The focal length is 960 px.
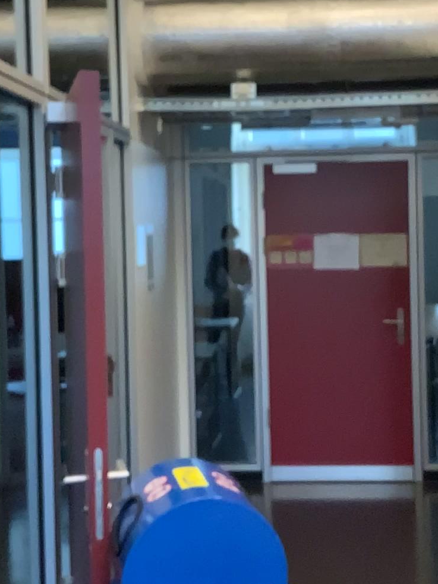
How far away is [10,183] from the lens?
10.9ft

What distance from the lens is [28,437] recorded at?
3300mm

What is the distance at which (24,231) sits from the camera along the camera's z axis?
3.28m

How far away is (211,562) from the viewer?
2.19 m

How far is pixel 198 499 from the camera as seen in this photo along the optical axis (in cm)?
219

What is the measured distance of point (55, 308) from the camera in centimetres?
335

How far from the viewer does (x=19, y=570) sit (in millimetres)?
3316
